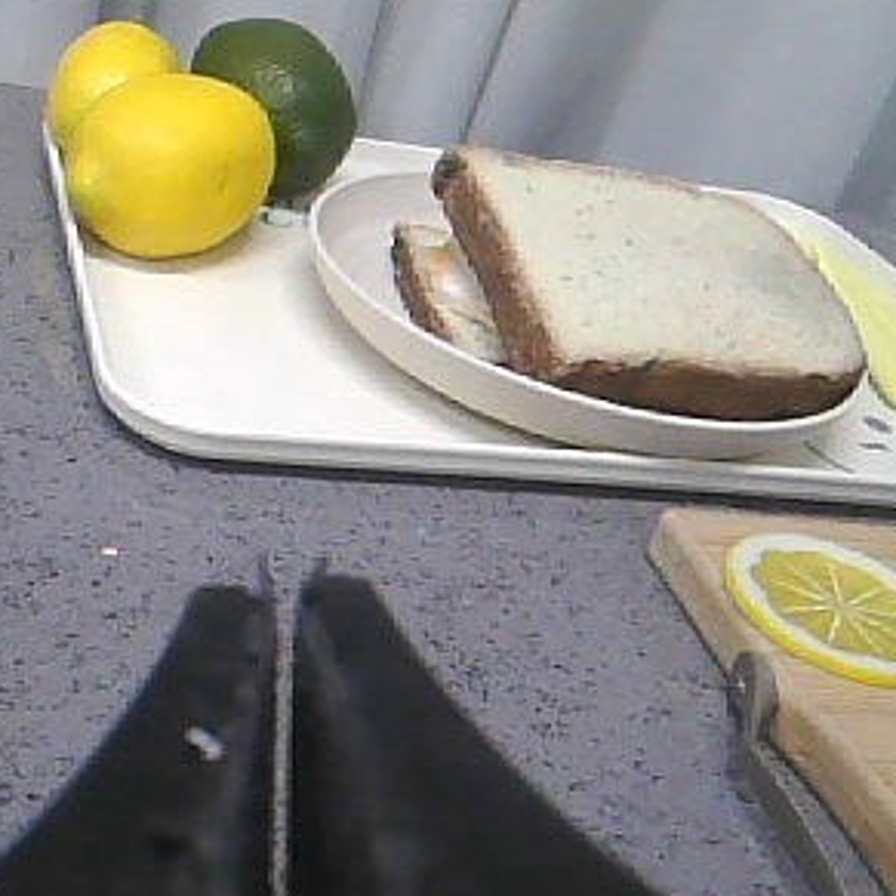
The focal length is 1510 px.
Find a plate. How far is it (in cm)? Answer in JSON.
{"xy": [355, 213], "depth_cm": 57.8}
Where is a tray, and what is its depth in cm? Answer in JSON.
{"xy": [226, 358], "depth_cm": 48.7}
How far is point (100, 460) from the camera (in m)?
0.418
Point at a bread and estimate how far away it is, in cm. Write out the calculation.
Pixel: (635, 287)
Opposite edges: (465, 260), (851, 325)
Size in pixels = √((851 − 465)² + (325 − 260)²) = 391 px
Real size ≈ 13.7 cm
Depth = focal length × real size ÷ size in pixels = 1510 × 13.7 ÷ 391 = 52.9 cm
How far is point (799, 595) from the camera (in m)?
0.395
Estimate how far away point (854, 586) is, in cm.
40.7
